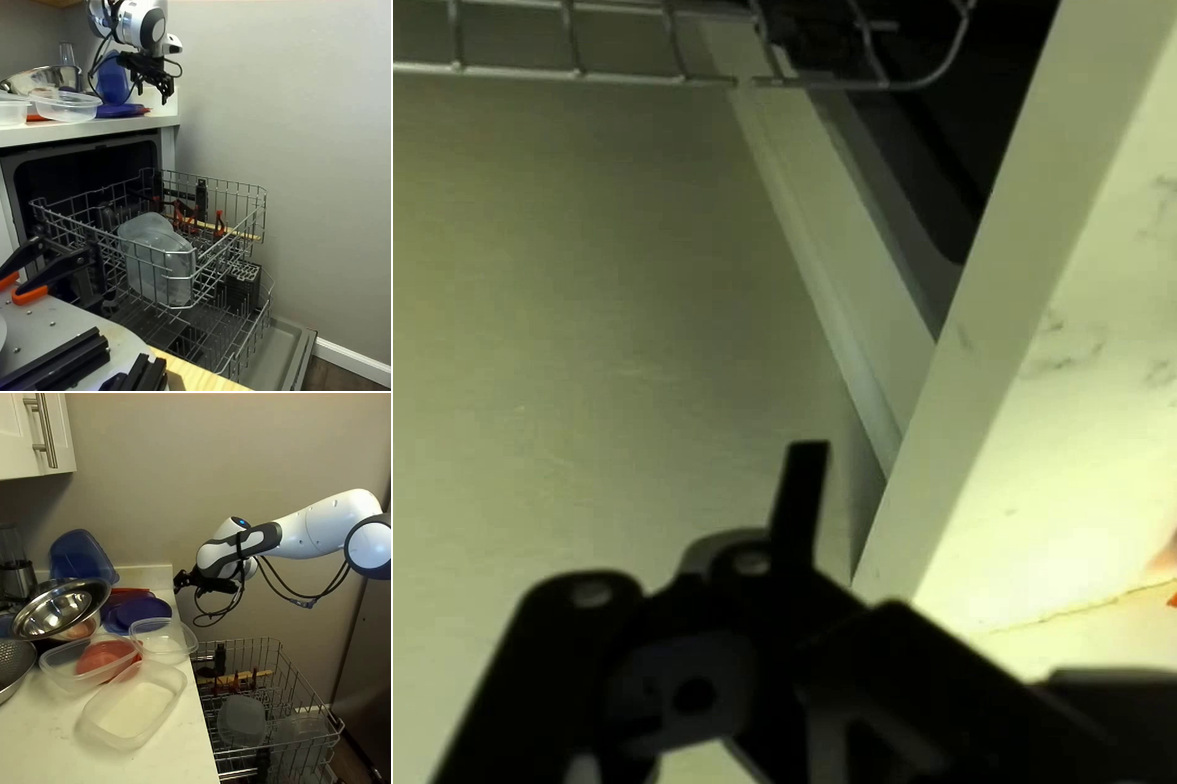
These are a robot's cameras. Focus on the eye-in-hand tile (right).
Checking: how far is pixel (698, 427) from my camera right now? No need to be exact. 42 centimeters
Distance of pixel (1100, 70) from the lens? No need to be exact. 18 centimeters
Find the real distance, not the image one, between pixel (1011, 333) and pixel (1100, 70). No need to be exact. 7 centimeters
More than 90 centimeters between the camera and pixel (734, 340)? no
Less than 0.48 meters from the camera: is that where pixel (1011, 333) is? yes
